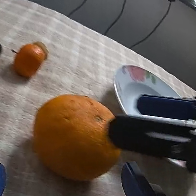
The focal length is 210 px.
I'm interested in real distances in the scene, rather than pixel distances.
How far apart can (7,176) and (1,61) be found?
14.0cm

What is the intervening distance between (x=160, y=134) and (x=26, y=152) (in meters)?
0.117

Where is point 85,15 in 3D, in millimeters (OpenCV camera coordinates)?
(-28, -225, 538)

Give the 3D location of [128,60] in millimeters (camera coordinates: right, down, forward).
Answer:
(63, -76, 413)

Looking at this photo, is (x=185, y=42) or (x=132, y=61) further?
(x=185, y=42)

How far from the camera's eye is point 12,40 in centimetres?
25.9

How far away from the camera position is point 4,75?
21.0cm

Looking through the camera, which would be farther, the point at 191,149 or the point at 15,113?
the point at 15,113

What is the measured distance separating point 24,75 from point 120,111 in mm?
134

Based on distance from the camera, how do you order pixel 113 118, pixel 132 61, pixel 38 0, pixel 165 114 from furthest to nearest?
pixel 38 0 > pixel 132 61 > pixel 165 114 > pixel 113 118

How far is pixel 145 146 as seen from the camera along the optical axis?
0.101 m

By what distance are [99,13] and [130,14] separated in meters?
0.083

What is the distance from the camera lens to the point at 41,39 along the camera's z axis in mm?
295

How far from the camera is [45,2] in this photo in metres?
0.508

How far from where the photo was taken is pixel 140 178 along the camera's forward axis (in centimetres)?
9.7

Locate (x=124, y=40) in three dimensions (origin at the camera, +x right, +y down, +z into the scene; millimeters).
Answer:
(81, -167, 587)

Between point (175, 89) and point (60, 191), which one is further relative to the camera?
point (175, 89)

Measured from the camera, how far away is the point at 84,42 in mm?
361

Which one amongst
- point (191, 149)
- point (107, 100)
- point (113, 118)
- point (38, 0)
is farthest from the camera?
point (38, 0)

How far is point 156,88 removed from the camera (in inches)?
13.53

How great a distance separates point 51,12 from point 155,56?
1.201 feet

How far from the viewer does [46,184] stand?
0.154 meters

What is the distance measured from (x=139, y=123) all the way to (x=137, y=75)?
0.229 m
